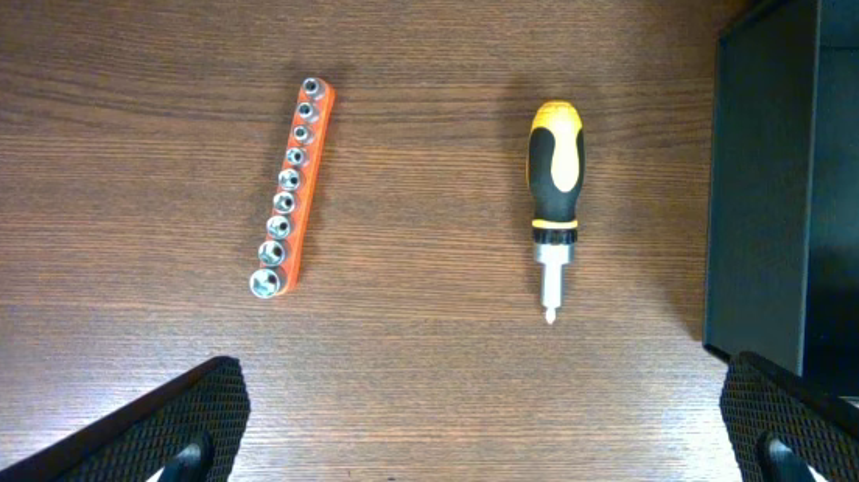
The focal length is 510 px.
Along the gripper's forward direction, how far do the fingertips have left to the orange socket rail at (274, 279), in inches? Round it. 6 in
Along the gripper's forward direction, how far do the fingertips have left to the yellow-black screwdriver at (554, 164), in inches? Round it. 7 in
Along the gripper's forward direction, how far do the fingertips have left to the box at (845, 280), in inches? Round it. 7 in
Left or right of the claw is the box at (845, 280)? Right
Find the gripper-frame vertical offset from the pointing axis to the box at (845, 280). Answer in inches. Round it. Down by 4 in
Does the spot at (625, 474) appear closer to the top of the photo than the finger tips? No
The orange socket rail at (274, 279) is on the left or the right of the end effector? Left
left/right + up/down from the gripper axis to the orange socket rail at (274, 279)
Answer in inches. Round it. Left by 4 in / down by 3 in
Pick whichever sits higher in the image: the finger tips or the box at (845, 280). The box at (845, 280)
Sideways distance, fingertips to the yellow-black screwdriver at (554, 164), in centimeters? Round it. Right by 3 cm
